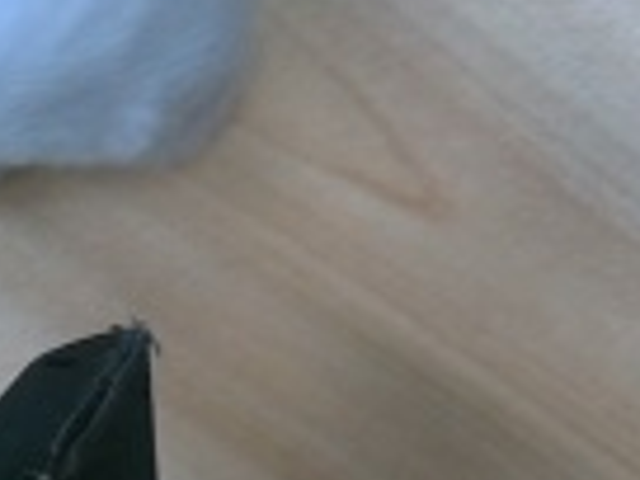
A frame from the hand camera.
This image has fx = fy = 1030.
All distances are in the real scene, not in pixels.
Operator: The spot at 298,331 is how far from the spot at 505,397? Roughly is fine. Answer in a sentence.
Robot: It comes to 3cm.
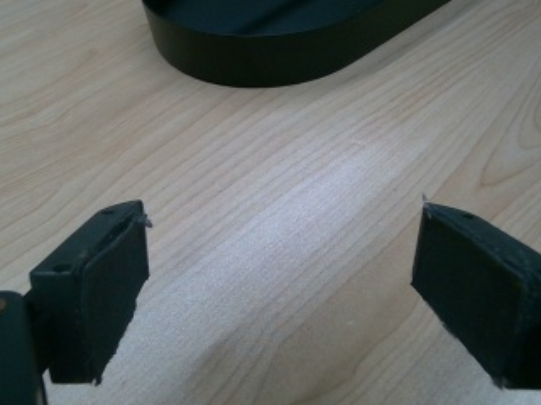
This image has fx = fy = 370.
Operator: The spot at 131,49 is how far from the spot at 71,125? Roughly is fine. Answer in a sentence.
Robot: It comes to 7cm.
